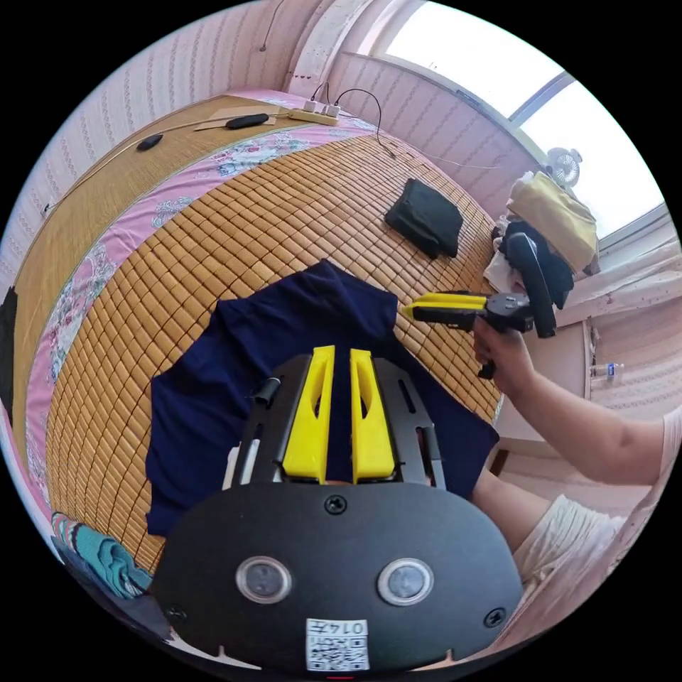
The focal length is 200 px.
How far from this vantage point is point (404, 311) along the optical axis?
446 millimetres

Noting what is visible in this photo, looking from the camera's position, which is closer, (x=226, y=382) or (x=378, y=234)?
(x=226, y=382)

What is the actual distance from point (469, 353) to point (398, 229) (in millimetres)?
424

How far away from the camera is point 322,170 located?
51.9cm

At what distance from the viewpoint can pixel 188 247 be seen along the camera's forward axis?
36.1cm

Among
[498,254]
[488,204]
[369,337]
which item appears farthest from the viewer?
[488,204]

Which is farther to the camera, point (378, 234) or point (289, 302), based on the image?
point (378, 234)

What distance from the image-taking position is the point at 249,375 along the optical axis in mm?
353

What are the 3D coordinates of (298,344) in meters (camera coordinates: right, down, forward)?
(-0.097, -0.004, 0.394)

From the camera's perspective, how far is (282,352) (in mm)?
382

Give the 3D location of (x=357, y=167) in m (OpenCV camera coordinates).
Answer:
(0.042, -0.671, 0.570)

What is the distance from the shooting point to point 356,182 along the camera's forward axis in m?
0.543

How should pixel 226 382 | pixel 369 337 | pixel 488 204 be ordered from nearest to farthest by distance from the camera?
pixel 226 382, pixel 369 337, pixel 488 204

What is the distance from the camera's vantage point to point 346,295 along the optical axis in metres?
0.427

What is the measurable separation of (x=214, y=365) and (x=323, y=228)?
0.419 metres

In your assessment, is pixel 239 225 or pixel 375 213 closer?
pixel 239 225

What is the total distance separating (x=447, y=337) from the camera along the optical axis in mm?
512

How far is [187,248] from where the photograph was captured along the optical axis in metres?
0.359

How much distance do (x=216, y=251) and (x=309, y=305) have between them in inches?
10.52

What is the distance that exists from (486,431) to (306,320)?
61.2 centimetres

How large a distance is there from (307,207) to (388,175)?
1.370 ft

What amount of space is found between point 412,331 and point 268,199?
1.757 feet

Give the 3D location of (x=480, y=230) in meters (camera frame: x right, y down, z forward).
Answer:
(0.635, -0.547, 0.724)
